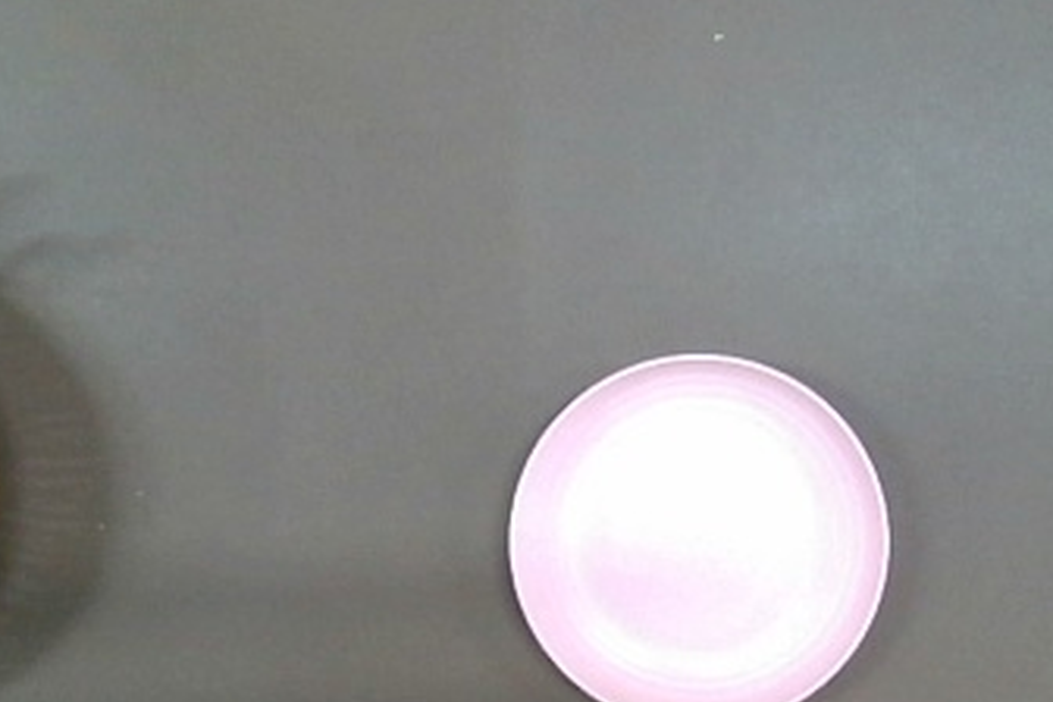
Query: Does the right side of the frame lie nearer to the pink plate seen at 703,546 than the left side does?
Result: yes
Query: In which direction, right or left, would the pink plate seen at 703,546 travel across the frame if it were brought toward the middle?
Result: left
